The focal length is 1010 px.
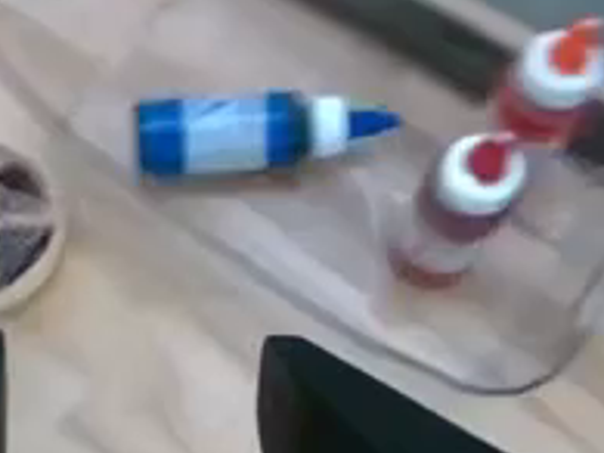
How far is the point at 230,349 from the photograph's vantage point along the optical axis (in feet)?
1.53

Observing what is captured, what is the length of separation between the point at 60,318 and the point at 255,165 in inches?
4.54

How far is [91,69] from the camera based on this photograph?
512mm

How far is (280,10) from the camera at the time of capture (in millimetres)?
533

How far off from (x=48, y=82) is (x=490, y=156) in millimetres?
231

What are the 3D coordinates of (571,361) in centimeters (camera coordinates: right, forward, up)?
(11.2, 48.2, -5.8)

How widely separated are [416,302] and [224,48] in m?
0.16

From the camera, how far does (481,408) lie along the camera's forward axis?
470mm

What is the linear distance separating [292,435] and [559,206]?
0.43 metres

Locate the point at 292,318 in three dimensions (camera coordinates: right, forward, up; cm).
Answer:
(-0.6, 47.6, -4.2)

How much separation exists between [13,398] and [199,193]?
132mm

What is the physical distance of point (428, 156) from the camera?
1.674 feet

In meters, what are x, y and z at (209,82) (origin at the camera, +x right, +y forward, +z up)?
(-0.048, 0.514, 0.073)

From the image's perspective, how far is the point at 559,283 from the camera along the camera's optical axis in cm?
49.4

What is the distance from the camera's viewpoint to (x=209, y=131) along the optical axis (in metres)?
0.46

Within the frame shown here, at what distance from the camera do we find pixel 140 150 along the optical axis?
0.46 metres

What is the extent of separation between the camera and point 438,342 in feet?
1.57

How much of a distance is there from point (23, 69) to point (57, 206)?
95 mm
